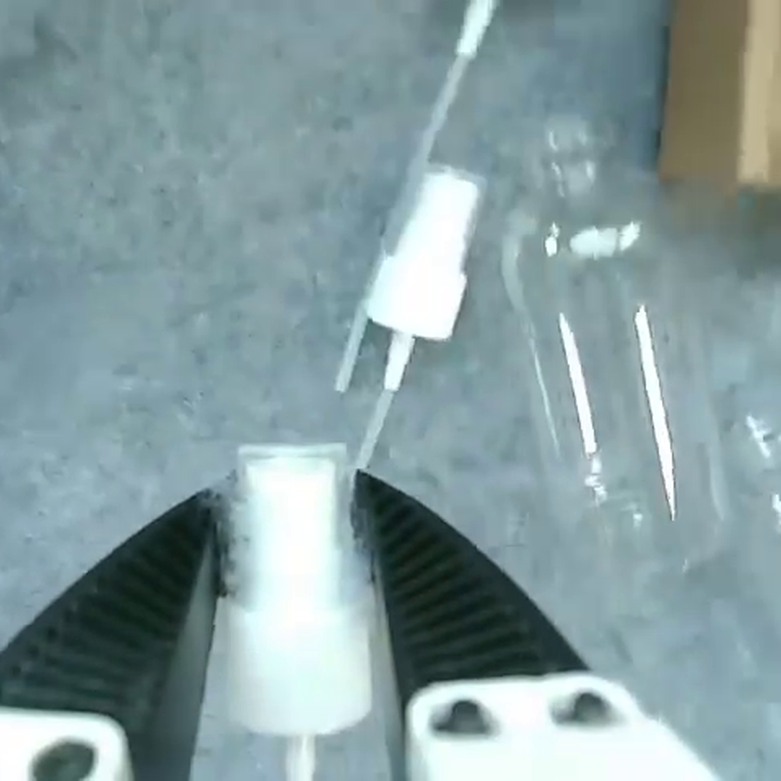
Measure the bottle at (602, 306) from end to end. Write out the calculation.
Physical size ≈ 14.4 cm
Opposite edges: (575, 118), (647, 614)
Apparent size = √((647 − 575)² + (614 − 118)²) = 501 px
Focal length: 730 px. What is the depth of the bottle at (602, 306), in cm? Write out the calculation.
Depth = focal length × physical size / apparent size = 730 × 14.4 / 501 = 21.0 cm
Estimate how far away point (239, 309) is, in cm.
20.1
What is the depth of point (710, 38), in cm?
15.2
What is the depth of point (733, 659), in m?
0.224
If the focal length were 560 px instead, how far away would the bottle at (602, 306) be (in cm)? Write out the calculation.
Depth = focal length × physical size / apparent size = 560 × 14.4 / 501 = 16.1 cm
